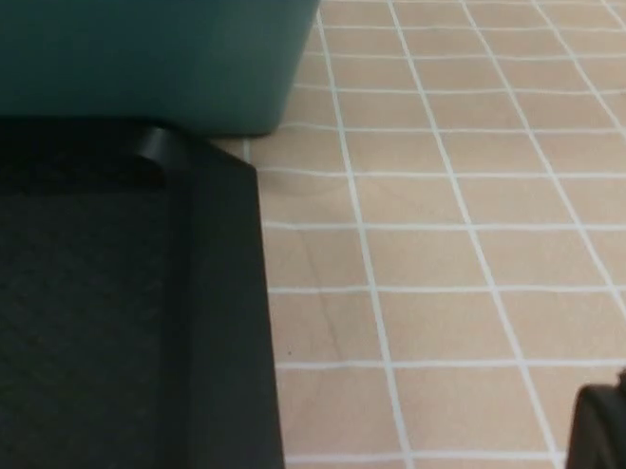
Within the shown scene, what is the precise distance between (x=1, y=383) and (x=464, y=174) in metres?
0.22

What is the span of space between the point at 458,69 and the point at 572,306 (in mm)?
193

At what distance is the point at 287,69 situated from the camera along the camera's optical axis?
0.38m

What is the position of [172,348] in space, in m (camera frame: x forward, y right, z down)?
(0.292, -0.047, 0.039)

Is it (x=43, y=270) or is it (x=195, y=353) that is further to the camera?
(x=43, y=270)

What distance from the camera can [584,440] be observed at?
10.0 cm

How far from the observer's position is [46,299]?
30.8 cm

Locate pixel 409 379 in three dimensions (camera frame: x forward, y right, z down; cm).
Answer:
(29.5, 3.3, 5.0)

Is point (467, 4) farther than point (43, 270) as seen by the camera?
Yes

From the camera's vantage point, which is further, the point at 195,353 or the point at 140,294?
the point at 140,294

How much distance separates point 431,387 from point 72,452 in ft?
0.39

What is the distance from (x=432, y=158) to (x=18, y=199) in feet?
0.61

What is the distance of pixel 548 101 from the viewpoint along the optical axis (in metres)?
0.46

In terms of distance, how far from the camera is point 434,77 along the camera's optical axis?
0.47m

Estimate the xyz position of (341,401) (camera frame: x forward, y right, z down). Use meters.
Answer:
(0.285, 0.009, 0.055)

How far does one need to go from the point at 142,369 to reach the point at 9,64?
0.513ft

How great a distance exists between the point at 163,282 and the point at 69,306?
0.03 meters

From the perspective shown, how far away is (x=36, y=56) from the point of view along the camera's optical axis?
0.36 metres

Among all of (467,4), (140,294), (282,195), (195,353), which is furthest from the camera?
(467,4)

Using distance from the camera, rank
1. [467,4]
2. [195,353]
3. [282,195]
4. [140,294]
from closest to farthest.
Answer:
[195,353]
[140,294]
[282,195]
[467,4]

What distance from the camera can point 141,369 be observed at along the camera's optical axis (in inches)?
11.16

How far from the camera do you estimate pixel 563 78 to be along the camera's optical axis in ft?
1.57

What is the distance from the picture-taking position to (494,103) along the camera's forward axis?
45.2cm
